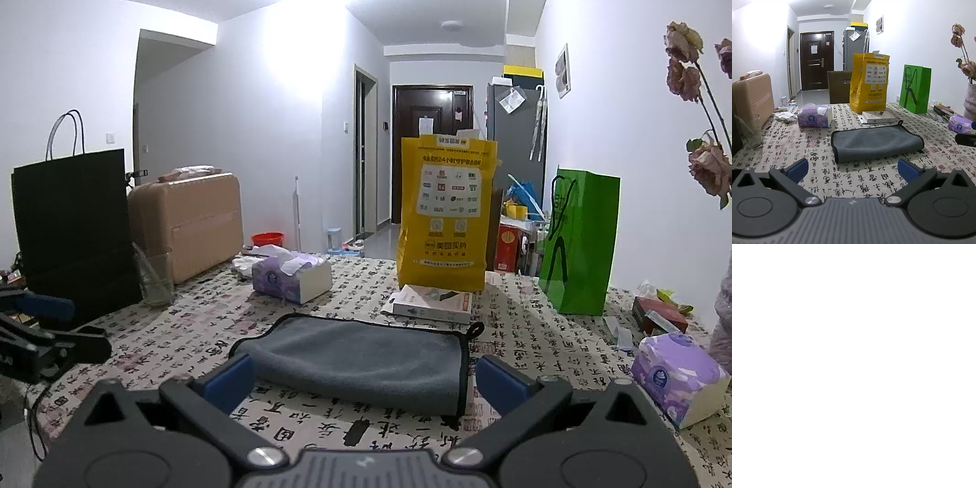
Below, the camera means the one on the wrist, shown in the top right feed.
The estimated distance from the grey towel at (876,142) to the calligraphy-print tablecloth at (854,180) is 0.16 m.
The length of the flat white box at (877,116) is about 0.15 m.
